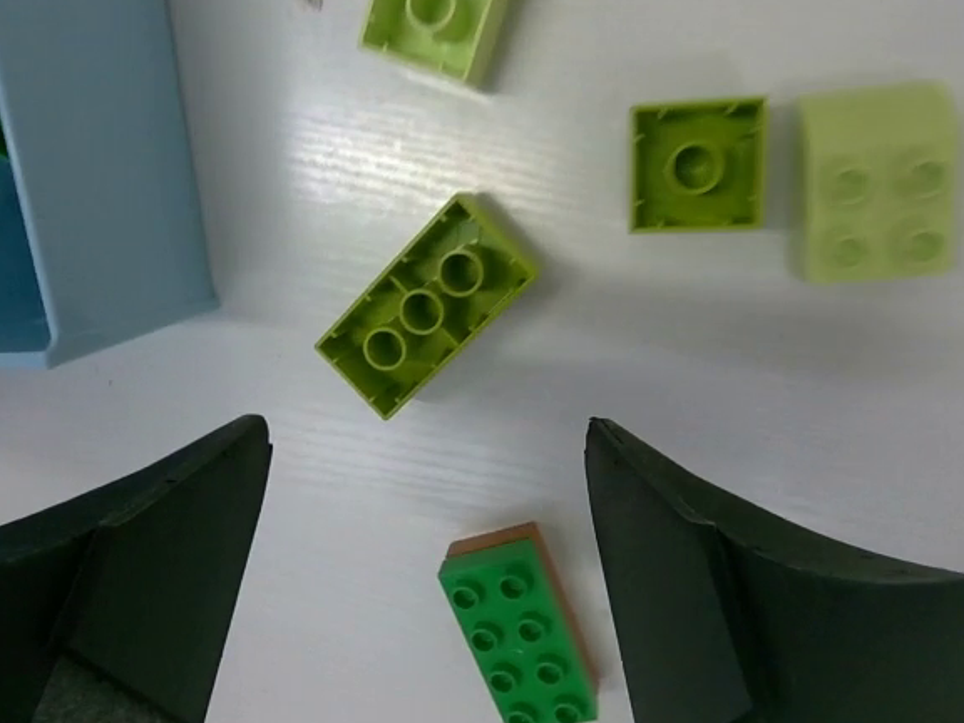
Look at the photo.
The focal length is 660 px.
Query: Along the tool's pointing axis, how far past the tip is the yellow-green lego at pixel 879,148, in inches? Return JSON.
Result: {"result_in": 2.1}
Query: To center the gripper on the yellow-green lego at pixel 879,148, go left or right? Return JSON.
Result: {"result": "right"}
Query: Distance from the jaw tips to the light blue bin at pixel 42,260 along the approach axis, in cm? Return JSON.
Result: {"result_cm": 3.3}
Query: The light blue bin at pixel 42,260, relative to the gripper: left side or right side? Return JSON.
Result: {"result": "left"}
